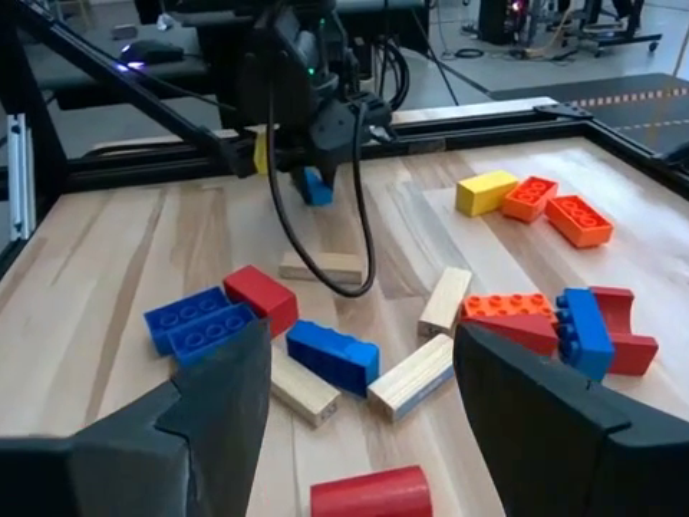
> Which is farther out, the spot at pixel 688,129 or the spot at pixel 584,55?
It's the spot at pixel 584,55.
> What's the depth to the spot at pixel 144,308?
40 cm.
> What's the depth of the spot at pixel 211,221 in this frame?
Close to 52 cm.
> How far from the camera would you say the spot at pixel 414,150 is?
That's 65 cm.
